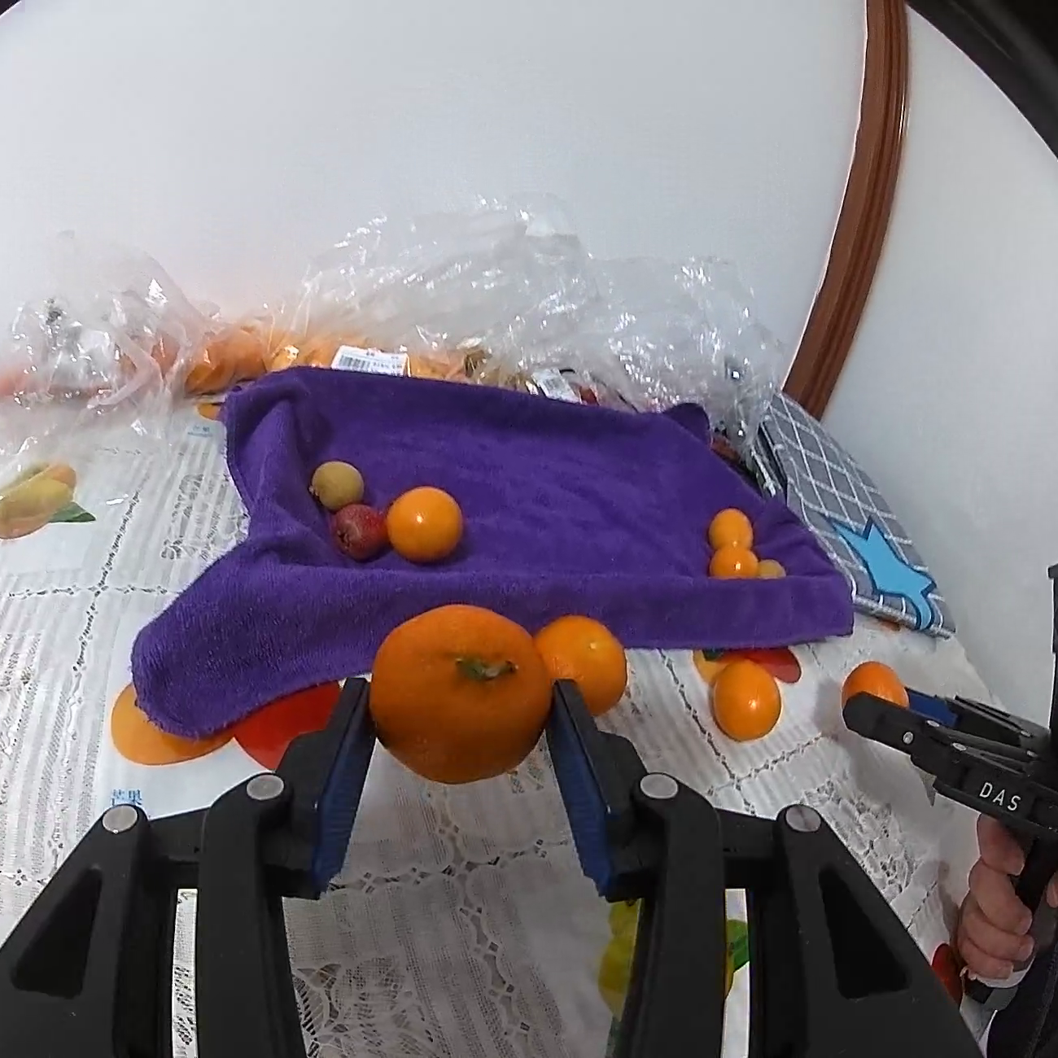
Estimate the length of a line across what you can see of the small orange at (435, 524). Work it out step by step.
Physical size ~ 3.3 cm
Edge pixels: (386, 524), (462, 524)
Size in pixels = 462 - 386 = 76 px
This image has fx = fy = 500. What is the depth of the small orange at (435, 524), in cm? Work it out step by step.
Distance = focal length * physical size / size in pixels = 500 * 3.3 / 76 = 21.7 cm
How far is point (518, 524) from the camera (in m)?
0.27
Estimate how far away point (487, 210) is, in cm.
31.4
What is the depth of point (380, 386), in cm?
31.9
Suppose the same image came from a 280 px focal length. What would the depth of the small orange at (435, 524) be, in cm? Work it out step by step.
Distance = focal length * physical size / size in pixels = 280 * 3.3 / 76 = 12.2 cm
